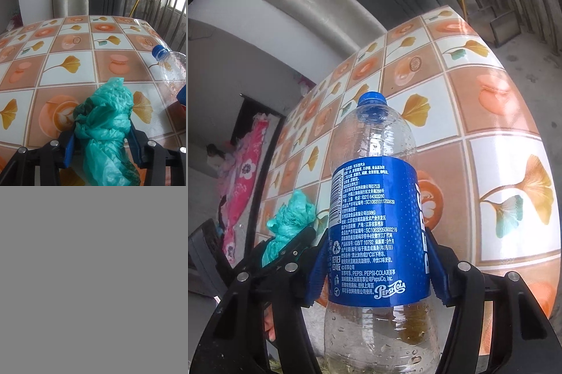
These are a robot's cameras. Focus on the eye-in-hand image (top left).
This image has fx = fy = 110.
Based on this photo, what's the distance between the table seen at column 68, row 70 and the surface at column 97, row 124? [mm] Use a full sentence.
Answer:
The Euclidean distance from the table seen at column 68, row 70 to the surface at column 97, row 124 measures 131 millimeters.
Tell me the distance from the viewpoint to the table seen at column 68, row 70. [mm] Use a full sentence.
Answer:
From the lens, the table seen at column 68, row 70 is about 190 millimeters away.
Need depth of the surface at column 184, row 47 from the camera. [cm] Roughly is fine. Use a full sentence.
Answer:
Seen from the camera, the surface at column 184, row 47 lies at a depth of 73 centimeters.
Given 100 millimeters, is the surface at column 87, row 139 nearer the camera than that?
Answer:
yes
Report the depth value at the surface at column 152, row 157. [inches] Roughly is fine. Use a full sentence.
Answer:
The distance from the camera to the surface at column 152, row 157 is 2 inches.
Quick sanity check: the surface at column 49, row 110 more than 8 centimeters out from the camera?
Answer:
yes
